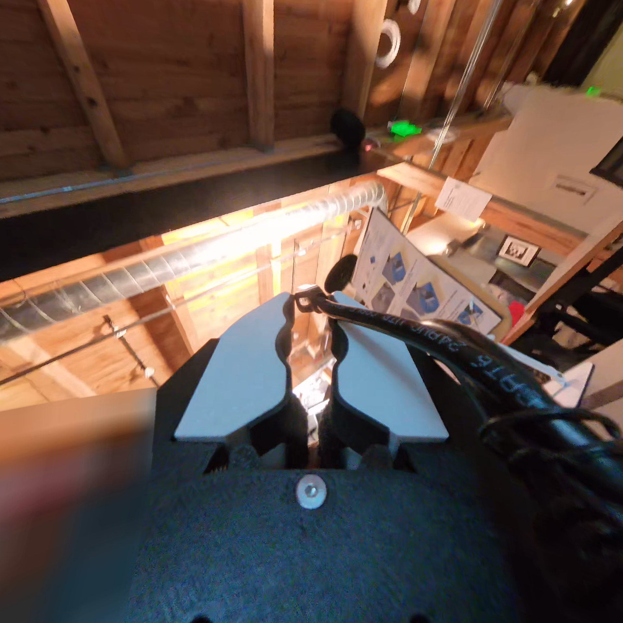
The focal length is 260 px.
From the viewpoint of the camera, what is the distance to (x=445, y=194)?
2550 millimetres

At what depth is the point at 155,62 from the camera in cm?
180.4

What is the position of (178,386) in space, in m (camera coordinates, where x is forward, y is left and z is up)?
(0.076, 0.039, -0.022)

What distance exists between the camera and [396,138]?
3.262 m

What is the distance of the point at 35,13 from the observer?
1.381 meters

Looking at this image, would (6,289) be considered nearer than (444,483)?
No

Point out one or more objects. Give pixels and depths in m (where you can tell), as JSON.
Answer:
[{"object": "metal duct", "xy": [202, 263], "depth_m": 2.112}, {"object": "poster board", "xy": [421, 289], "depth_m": 0.631}, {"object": "black ethernet cord", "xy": [438, 340]}]

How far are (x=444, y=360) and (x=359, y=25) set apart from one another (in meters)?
3.661

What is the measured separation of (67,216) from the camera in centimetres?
148.4

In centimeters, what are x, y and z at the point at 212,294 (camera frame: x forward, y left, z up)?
(342.3, 129.8, 22.3)

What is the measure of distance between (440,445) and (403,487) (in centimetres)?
1.7

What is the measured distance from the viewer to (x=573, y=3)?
4263 millimetres

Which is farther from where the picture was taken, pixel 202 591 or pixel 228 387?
pixel 228 387

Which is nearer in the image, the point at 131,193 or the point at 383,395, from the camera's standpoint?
the point at 383,395

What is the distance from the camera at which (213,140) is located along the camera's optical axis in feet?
7.704

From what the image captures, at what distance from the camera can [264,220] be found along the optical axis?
7.846ft

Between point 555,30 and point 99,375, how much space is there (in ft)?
29.764

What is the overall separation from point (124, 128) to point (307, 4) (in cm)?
184.8
